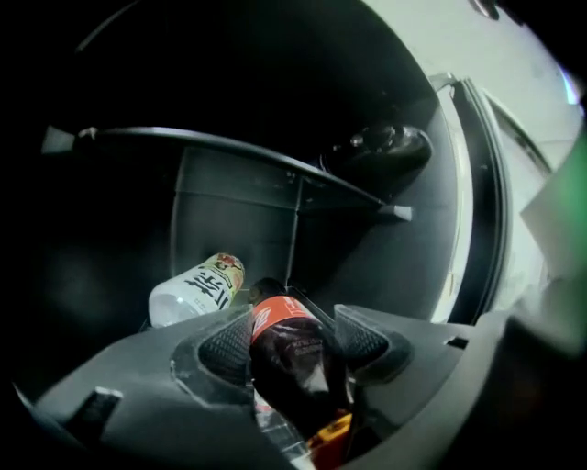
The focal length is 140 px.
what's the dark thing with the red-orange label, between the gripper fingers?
a bottle of dark liquid
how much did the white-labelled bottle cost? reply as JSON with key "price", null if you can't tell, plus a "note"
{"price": null, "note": "can't tell the cost from the photo"}
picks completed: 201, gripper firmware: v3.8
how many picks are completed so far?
201 picks
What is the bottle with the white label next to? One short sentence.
It is next to the dark bottle with the red label.
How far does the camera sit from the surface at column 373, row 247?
18.3 centimetres
